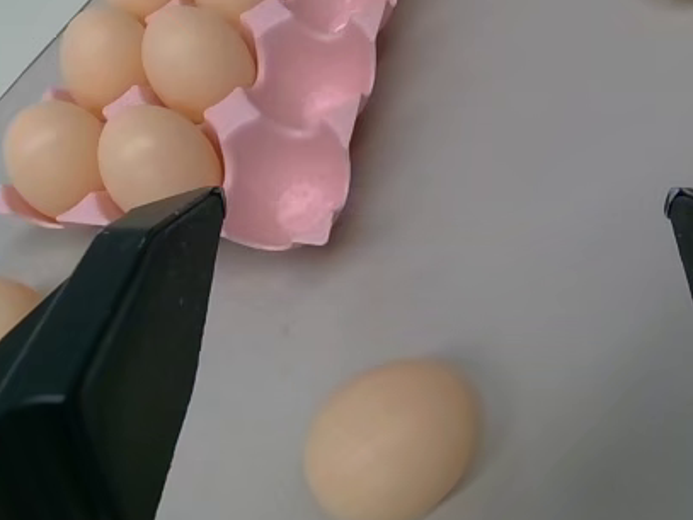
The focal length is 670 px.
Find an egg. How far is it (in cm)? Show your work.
Pixel: (394, 440)
Endpoints: (326, 510), (462, 374)
Size in the image = sqrt((462 - 326)**2 + (510 - 374)**2) = 192 px
Actual size ~ 4.8 cm
Depth = focal length * actual size / size in the image = 670 * 4.8 / 192 = 16.8 cm
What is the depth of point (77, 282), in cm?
6.9
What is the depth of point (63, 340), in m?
0.062
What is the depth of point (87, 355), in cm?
6.1
